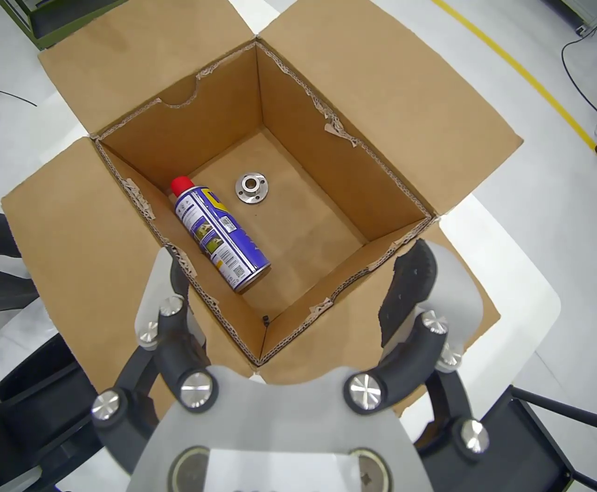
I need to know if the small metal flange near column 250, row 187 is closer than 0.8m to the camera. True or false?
true
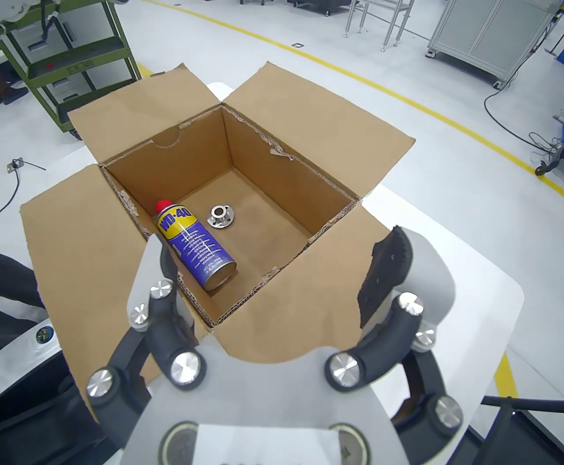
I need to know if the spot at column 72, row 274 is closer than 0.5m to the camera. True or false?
true
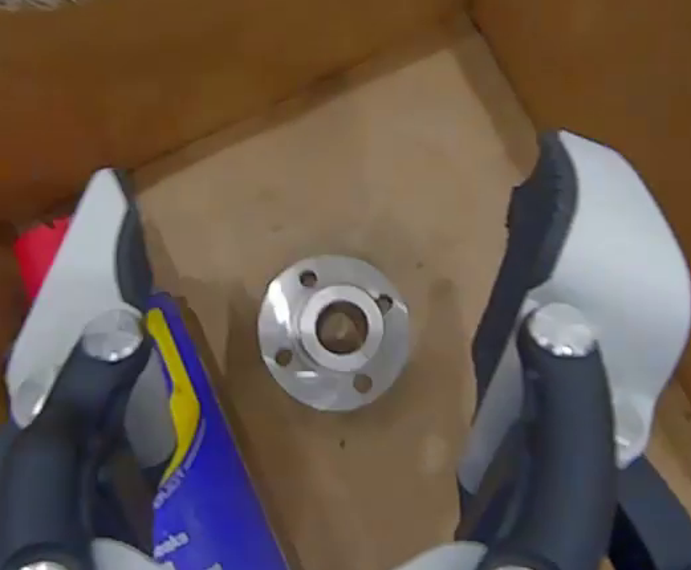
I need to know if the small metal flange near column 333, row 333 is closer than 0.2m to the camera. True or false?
false
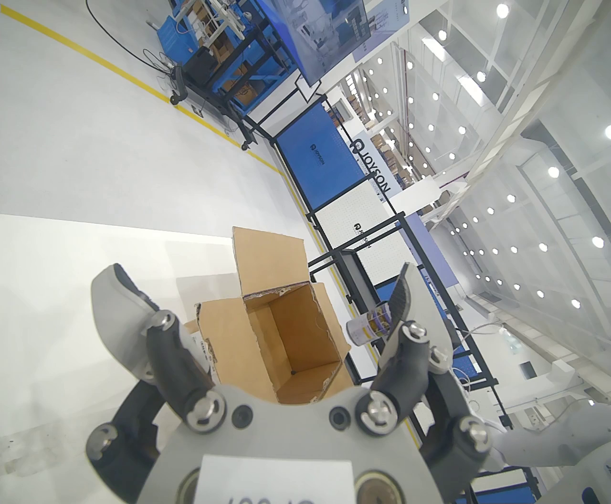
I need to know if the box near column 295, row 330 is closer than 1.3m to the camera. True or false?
true
